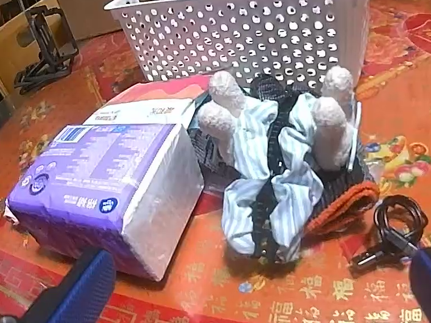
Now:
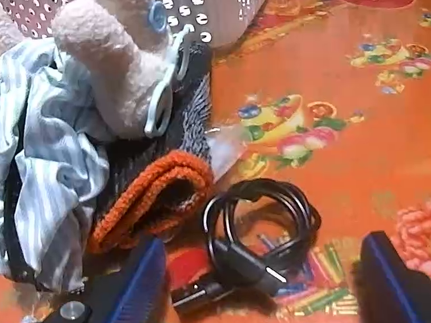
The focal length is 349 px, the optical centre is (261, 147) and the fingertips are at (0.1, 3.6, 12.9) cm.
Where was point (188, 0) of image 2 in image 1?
[326, 59]
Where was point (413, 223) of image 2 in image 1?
out of view
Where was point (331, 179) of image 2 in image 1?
[428, 195]
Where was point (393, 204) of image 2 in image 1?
out of view
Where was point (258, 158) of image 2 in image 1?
[384, 180]
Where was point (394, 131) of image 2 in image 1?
out of view
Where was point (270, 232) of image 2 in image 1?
[397, 225]
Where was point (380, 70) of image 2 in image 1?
out of view
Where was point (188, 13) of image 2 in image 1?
[324, 68]
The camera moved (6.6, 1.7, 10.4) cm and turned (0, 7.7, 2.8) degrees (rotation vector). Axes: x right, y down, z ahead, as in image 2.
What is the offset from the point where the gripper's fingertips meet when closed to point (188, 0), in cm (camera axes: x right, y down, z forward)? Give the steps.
Same point in image 1: (326, 59)
Lens distortion: too large to triangulate
Depth ≈ 22.7 cm
Right of the camera ≈ -5.2 cm
Down from the camera ≈ -10.4 cm
Offset = (right, down, depth) - fingertips = (-5.2, -10.4, 22.7) - (0.1, 3.6, 12.9) = (-5.3, -14.0, 9.8) cm
Would closing now pinch that exact spot? no
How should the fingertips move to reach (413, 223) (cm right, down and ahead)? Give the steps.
Same point in image 1: out of view, so can't triangulate
Depth ≈ 13.9 cm
Right of the camera ≈ 6.6 cm
Down from the camera ≈ 3.3 cm
Offset = (right, down, depth) - fingertips = (6.6, 3.3, 13.9) - (0.1, 3.6, 12.9) = (6.5, -0.3, 1.0) cm
Would closing now pinch that exact spot? no
